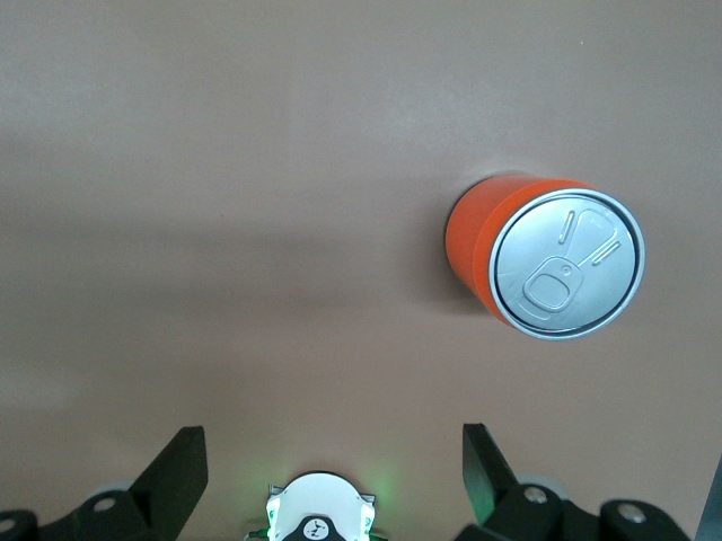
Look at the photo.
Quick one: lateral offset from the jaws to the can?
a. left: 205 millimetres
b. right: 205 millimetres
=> b
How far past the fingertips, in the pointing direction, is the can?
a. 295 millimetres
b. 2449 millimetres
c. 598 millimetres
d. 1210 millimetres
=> a
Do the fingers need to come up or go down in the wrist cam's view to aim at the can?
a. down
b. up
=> b
